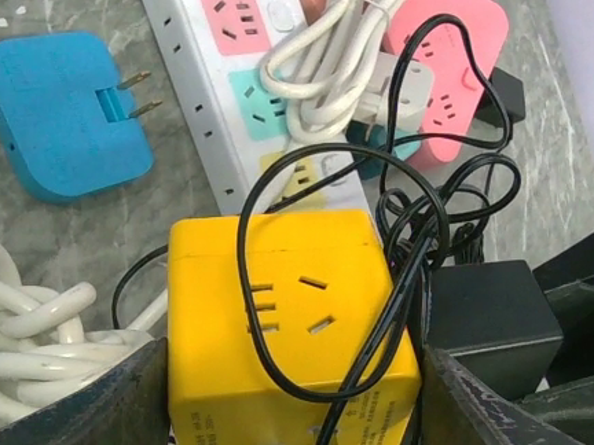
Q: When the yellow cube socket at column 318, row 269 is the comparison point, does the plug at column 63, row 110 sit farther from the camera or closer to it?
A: farther
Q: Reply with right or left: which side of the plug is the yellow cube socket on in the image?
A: right
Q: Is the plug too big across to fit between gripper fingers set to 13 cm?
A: no
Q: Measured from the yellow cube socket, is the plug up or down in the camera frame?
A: up
